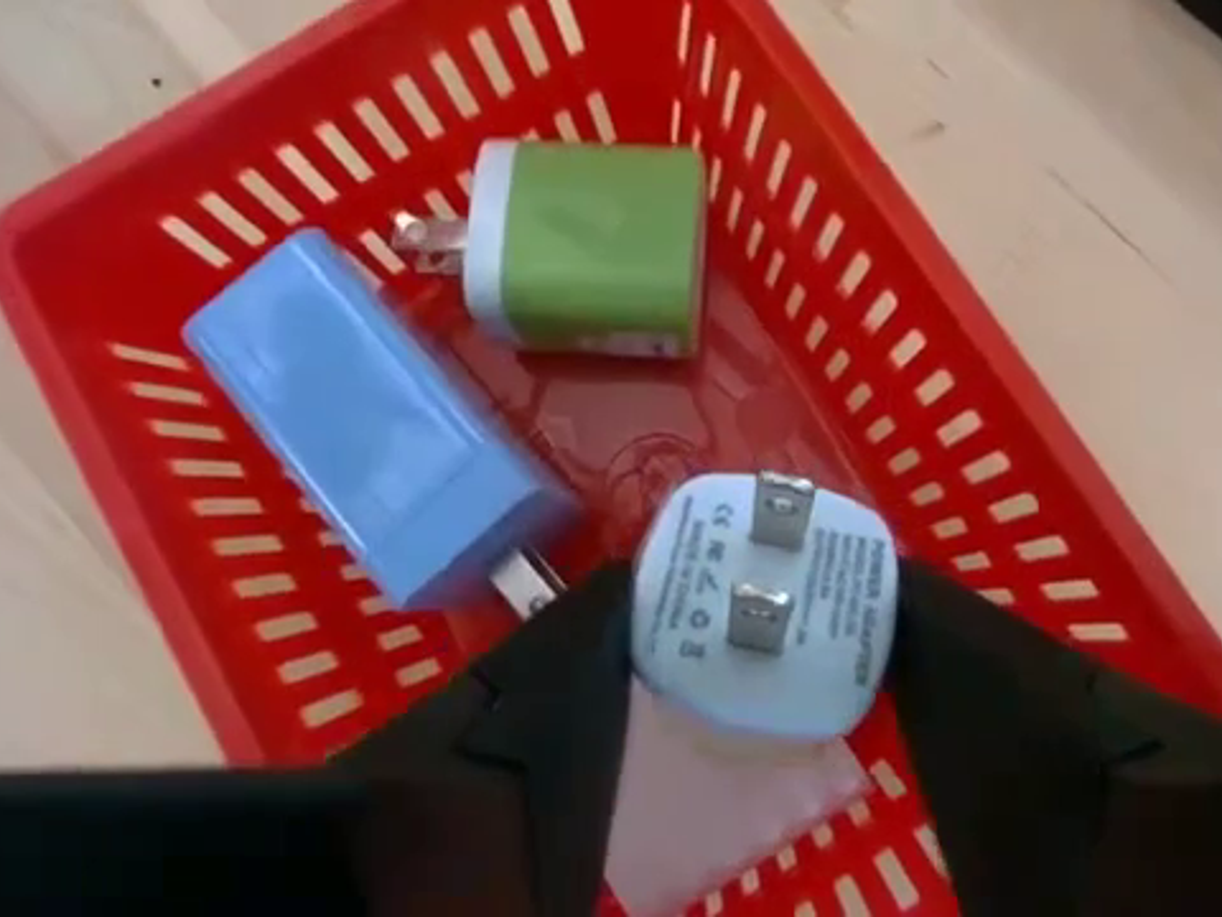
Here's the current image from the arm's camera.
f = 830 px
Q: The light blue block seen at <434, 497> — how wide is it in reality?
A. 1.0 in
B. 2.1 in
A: A. 1.0 in
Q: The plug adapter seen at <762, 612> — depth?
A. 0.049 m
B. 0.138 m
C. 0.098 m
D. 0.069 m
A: C. 0.098 m
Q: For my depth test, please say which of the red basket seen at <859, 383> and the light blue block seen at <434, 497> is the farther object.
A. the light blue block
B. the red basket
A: B. the red basket
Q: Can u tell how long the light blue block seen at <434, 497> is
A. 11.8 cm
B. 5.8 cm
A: B. 5.8 cm
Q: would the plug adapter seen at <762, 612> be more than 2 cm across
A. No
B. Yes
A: B. Yes
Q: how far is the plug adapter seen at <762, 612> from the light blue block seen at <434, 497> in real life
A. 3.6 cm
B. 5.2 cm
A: B. 5.2 cm
